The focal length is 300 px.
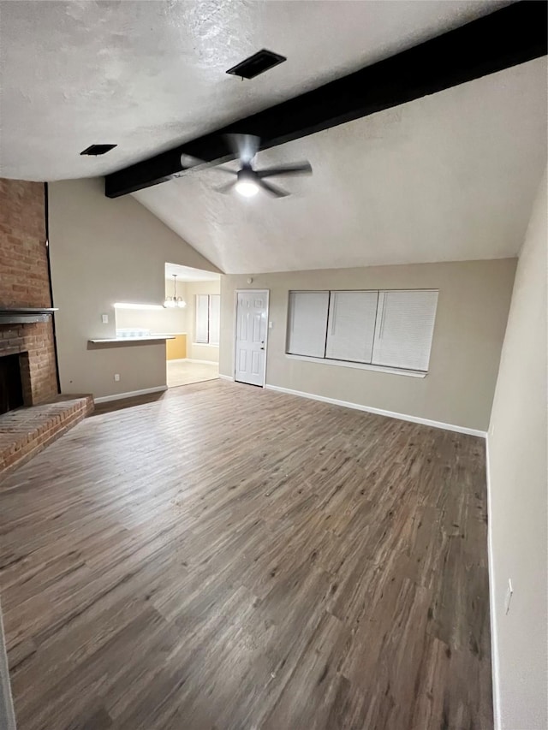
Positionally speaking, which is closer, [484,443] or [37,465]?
[37,465]

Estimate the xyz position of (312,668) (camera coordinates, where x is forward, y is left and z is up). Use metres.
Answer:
(1.35, -0.17, -1.36)

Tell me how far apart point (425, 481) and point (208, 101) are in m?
3.85

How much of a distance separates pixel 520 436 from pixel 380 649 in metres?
1.31

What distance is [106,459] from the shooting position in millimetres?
3125

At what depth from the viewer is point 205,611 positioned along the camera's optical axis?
5.21 feet

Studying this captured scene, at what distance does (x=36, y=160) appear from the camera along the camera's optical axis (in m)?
2.89

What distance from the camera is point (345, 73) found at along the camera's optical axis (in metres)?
2.17

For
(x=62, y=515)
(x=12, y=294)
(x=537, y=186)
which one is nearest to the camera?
(x=62, y=515)

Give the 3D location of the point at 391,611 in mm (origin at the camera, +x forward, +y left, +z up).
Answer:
(1633, -639, -1339)

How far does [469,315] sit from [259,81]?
3648 mm

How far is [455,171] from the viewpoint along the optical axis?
2801mm

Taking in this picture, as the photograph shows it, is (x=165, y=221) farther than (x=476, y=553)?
Yes

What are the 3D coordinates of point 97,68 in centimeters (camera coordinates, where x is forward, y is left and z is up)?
(174, 102, 171)

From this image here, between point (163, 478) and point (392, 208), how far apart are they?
385 cm

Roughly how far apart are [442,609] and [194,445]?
2.67 meters

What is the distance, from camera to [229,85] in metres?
2.17

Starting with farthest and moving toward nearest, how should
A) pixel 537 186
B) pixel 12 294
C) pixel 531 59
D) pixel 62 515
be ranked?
pixel 12 294 > pixel 537 186 > pixel 62 515 > pixel 531 59

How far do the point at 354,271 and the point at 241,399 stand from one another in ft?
9.79

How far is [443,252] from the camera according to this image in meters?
4.07

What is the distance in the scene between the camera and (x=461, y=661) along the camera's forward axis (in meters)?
1.41

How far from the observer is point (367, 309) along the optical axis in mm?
5039
